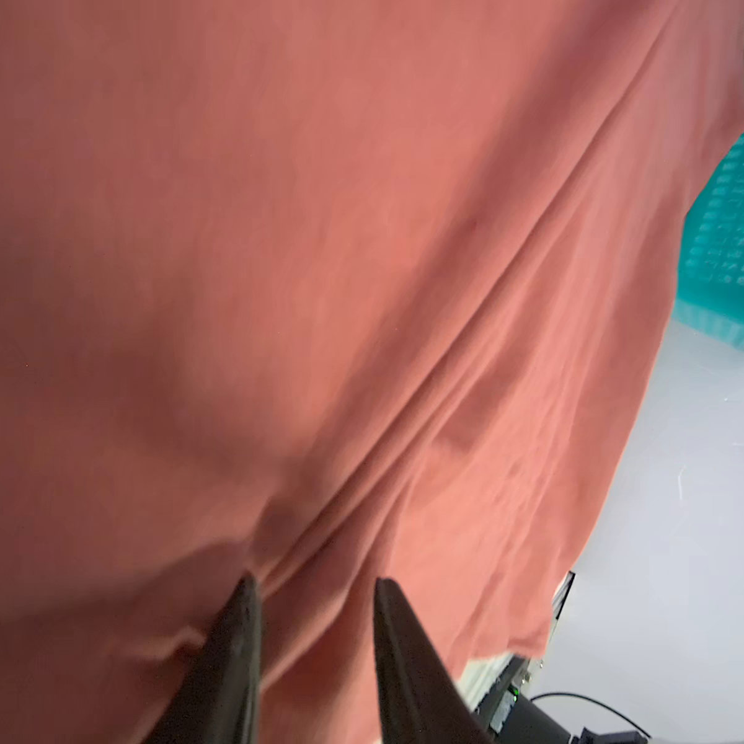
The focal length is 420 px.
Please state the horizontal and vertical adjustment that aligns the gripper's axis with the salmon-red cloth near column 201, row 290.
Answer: It's 1.9cm left and 6.7cm up.
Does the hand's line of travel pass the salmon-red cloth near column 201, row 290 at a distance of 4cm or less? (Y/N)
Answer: N
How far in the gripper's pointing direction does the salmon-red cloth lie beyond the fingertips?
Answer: The salmon-red cloth is 0.5cm ahead.
